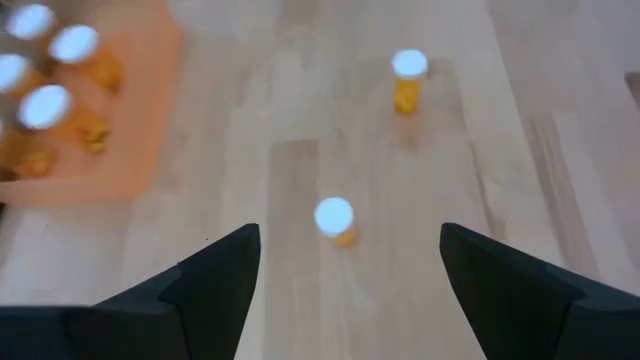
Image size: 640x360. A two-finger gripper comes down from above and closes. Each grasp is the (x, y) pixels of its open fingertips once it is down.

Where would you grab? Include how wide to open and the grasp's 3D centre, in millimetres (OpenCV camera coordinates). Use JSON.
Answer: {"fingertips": [[379, 84], [435, 87]], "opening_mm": 48, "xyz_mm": [74, -85, 282]}

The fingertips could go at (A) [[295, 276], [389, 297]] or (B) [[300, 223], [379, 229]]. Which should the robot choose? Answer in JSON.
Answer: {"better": "B", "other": "misses"}

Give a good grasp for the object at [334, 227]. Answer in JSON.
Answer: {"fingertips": [[311, 239], [367, 212]]}

